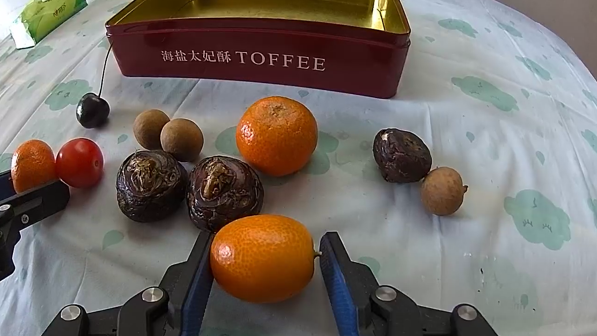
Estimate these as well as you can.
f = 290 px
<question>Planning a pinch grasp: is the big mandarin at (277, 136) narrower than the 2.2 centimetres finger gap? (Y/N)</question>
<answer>N</answer>
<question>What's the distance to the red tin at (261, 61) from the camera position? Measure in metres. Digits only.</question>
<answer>0.181</answer>
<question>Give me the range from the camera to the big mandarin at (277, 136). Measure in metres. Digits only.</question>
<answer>0.132</answer>
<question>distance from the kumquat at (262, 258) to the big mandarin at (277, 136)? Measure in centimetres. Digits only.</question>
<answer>6.0</answer>
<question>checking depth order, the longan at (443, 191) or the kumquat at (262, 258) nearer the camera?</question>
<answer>kumquat</answer>
